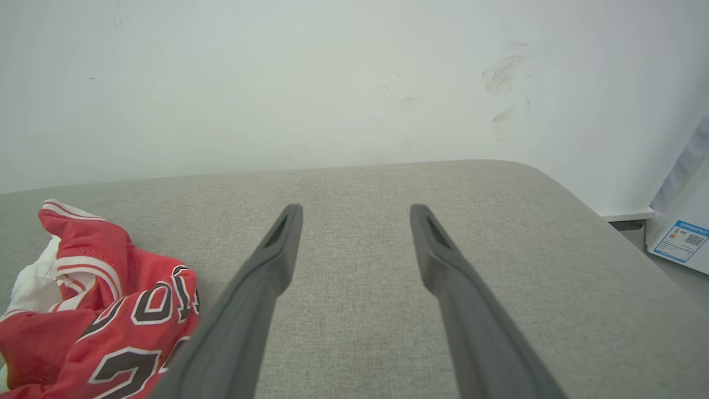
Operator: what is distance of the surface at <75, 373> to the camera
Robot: Approximately 15.0 cm
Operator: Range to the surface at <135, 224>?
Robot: Approximately 34.1 cm
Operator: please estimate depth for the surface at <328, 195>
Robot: Approximately 37.6 cm
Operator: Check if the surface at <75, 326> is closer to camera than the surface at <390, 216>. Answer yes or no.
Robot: Yes
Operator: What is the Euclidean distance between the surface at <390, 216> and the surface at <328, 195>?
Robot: Approximately 9.6 cm
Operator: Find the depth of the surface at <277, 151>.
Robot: Approximately 61.7 cm
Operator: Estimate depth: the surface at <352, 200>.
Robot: Approximately 36.3 cm
